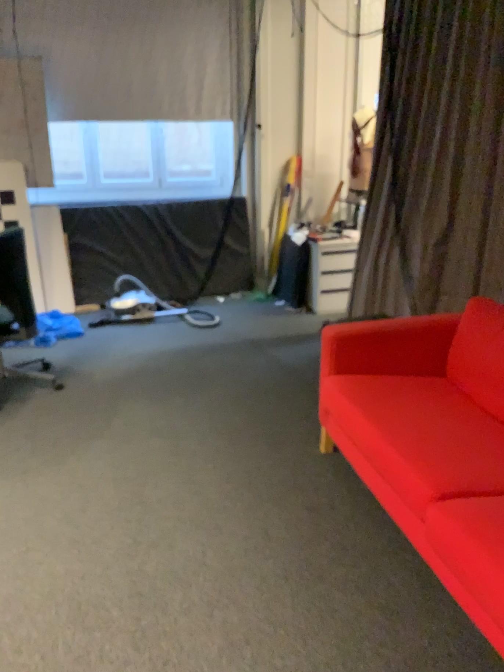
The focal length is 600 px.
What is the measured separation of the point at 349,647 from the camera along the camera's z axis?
5.92ft

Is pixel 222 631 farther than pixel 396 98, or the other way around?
pixel 396 98

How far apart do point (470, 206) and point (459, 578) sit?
2.20 meters

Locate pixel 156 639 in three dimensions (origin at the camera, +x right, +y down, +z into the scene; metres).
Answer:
(-0.29, 0.93, 1.83)

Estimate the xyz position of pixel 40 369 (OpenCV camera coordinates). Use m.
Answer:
(-1.38, 0.22, 3.88)

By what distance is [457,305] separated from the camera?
11.1ft

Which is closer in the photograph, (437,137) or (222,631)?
(222,631)

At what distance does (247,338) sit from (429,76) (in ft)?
6.86

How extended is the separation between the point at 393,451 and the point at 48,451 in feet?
5.58

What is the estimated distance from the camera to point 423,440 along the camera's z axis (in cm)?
215

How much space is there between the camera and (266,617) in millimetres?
1913

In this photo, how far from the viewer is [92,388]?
360cm

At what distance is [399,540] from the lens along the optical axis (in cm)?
225

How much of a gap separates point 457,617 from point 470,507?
1.29ft

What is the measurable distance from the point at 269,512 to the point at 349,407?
538mm

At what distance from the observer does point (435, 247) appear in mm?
3448

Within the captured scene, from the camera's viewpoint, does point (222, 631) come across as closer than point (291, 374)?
Yes

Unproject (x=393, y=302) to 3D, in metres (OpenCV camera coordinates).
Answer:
(0.90, -0.21, 3.81)

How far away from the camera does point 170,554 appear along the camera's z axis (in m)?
2.20

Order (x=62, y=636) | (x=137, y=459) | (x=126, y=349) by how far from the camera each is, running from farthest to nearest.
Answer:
1. (x=126, y=349)
2. (x=137, y=459)
3. (x=62, y=636)

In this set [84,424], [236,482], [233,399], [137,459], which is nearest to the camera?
[236,482]

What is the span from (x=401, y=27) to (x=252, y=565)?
10.6ft

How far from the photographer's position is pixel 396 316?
12.3ft
